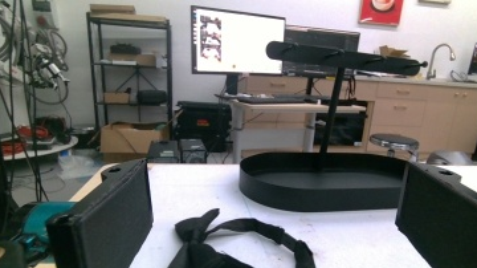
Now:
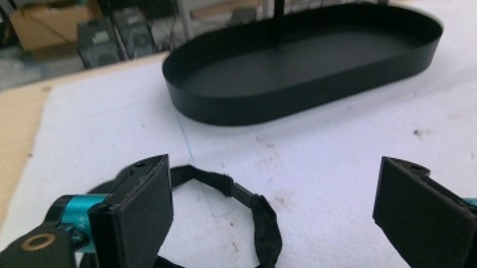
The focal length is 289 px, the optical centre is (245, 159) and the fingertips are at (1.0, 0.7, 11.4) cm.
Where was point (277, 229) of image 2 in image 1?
[313, 261]
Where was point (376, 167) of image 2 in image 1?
[388, 250]
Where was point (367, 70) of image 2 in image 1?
[384, 193]
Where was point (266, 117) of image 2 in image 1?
[308, 209]
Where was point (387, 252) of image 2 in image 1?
out of view
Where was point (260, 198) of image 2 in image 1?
[303, 242]
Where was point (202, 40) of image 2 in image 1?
[268, 156]
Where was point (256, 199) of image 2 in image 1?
[300, 243]
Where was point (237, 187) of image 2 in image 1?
[287, 235]
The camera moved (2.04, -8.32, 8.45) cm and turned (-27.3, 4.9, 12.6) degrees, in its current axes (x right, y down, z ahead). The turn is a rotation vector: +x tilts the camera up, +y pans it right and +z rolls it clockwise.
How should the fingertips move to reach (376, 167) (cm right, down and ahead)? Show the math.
In image 1: (388, 250)
Lens distortion: small
With the camera's turn undone = (388, 250) rotated by (27.3, -4.9, -12.6) degrees = (358, 80)
Shift in y = 80 − 167 = -87 px
Pixels from centre = 80 − 159 = -79 px
Depth = (focal length × move down − pixels from centre × move ahead) ÷ shift = (289 × (-8.32) − (-79) × 8.45) ÷ (-87) = (-2404.48 − (-667.55)) ÷ (-87) = -1736.93 ÷ (-87) = 20.0 cm
Right of the camera = (x − centre x) × depth ÷ focal length = (376 − 245) × 20.0 ÷ 289 = 9.1 cm
Down from the camera = (y − centre y) × depth ÷ focal length = (167 − 159) × 20.0 ÷ 289 = 0.6 cm
From the fingertips = (right, down, depth) − fingertips = (9.1, 0.6, 20.0) − (1.0, 0.7, 11.4) = (8.1, -0.1, 8.6) cm
Between the fingers? no
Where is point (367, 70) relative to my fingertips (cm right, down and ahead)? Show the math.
In image 1: (384, 193)
Lens distortion: small
With the camera's turn undone = (384, 193) rotated by (27.3, -4.9, -12.6) degrees = (353, 22)
Shift in y = 22 − 70 = -48 px
Pixels from centre = 22 − 159 = -137 px
Depth = (focal length × move down − pixels from centre × move ahead) ÷ shift = (289 × (-8.32) − (-137) × 8.45) ÷ (-48) = (-2404.48 − (-1157.65)) ÷ (-48) = -1246.83 ÷ (-48) = 26.0 cm
Right of the camera = (x − centre x) × depth ÷ focal length = (367 − 245) × 26.0 ÷ 289 = 11.0 cm
Down from the camera = (y − centre y) × depth ÷ focal length = (70 − 159) × 26.0 ÷ 289 = -8.0 cm
From the fingertips = (right, down, depth) − fingertips = (11.0, -8.0, 26.0) − (1.0, 0.7, 11.4) = (10.0, -8.7, 14.6) cm
Between the fingers? no
